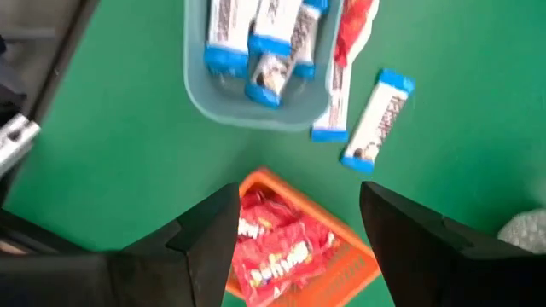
Say which is nearer to the lens: the spot at pixel <159, 230> or the spot at pixel <457, 179>.
A) the spot at pixel <159, 230>
B) the spot at pixel <457, 179>
A)
What is the direct line distance between the spot at pixel <208, 292> and the spot at pixel <388, 50>?
A) 41 centimetres
B) 24 centimetres
B)
Which one is more distant from the lens: the spot at pixel <208, 292> or the spot at pixel <515, 110>?
A) the spot at pixel <208, 292>
B) the spot at pixel <515, 110>
B)
distance camera the spot at pixel <388, 50>
A) 24 centimetres
B) 46 centimetres
C) 13 centimetres
D) 7 centimetres
A)
Camera-to-spot at pixel <368, 126> range?
A) 26 centimetres
B) 55 centimetres
A)
Camera-to-spot at pixel <45, 91> range?
A) 12 centimetres
B) 50 centimetres
C) 25 centimetres
C)
